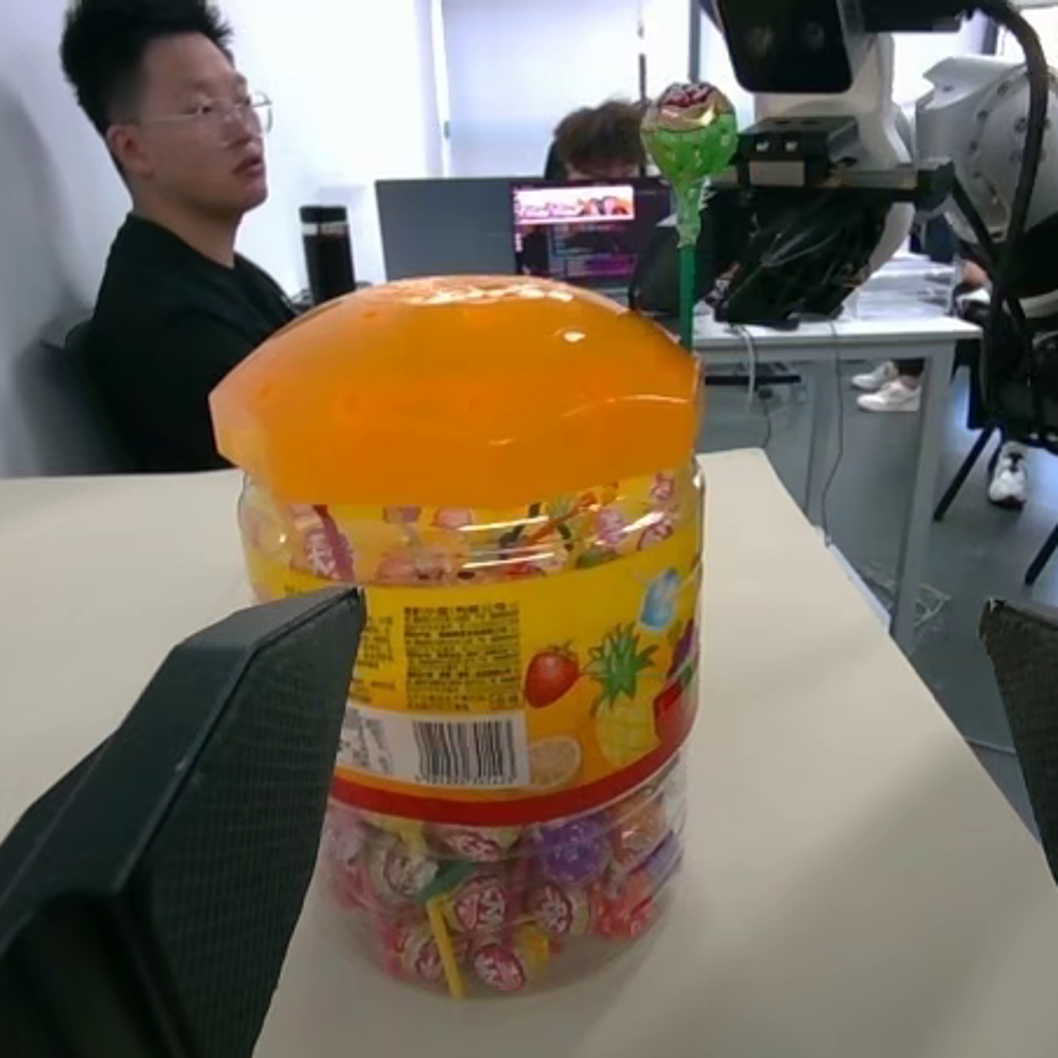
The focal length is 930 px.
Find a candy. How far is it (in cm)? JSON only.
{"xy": [573, 846], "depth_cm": 23.5}
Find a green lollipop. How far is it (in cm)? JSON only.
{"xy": [692, 122], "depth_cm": 24.1}
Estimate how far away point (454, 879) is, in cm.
23.2
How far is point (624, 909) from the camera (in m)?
0.259
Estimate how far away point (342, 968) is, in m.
0.264
